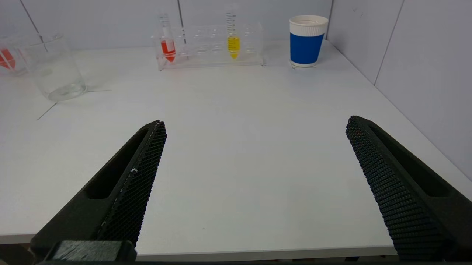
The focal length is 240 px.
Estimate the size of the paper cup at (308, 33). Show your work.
Physical size ≈ 10.8 cm
Opposite edges: (308, 15), (308, 66)
Apparent size = 66 - 15 = 51 px
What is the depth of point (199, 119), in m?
0.381
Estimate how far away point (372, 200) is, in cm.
24.9
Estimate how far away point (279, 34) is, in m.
0.668
